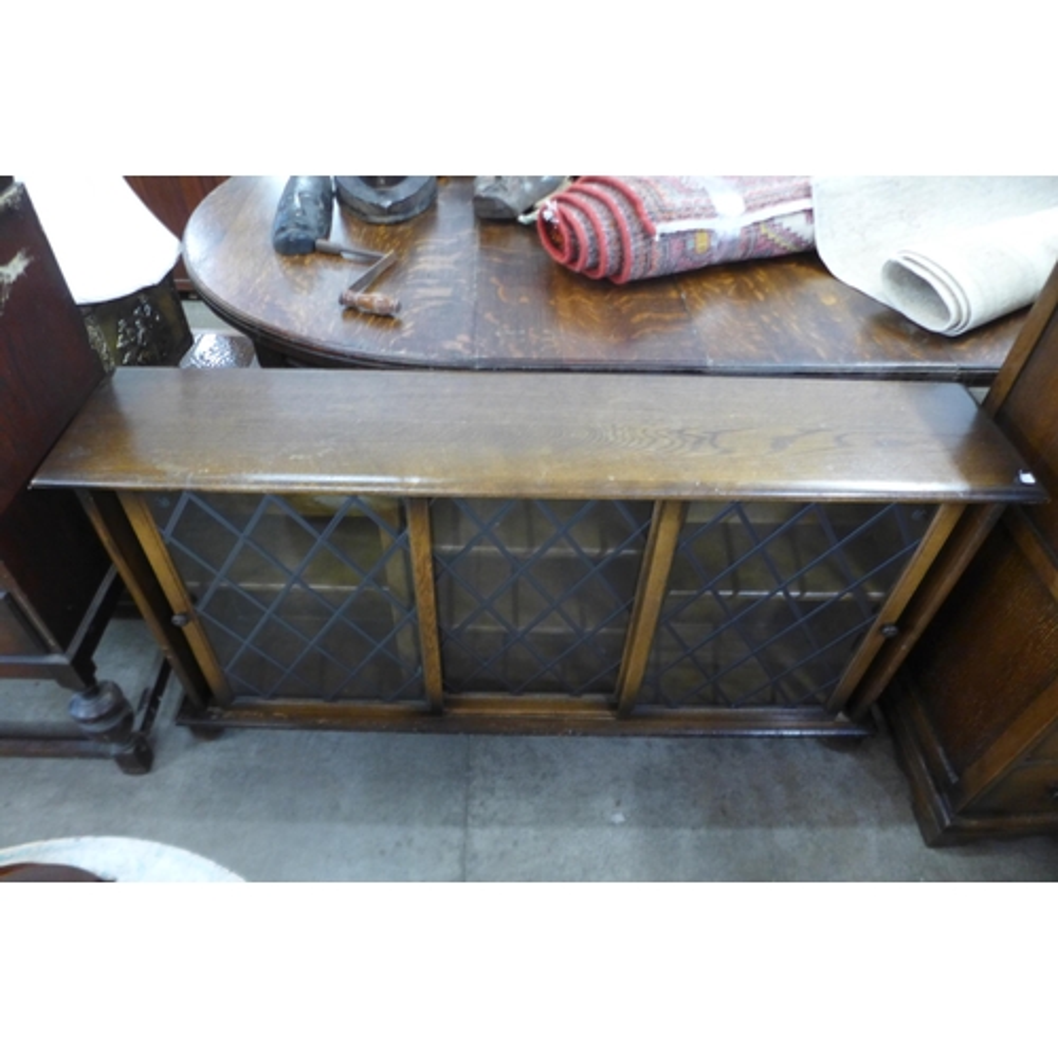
Estimate the glass panel at column 775, row 599's real width, not how big it looks in the image. [meters] Tell me briefly.
=> About 0.3 meters across.
How far back from the lens is the dark wood cabinet at column 527, row 546, in meters? Tell me briefly.
=> Close to 1.5 meters.
Check the length of the dark wood cabinet at column 527, row 546. [meters] Tell me briefly.
=> 1.4 meters.
Estimate the real-world distance between the dark wood cabinet at column 527, row 546 and the oval oak table at column 546, row 303. [meters] Tell me briefly.
=> Roughly 0.4 meters in a straight line.
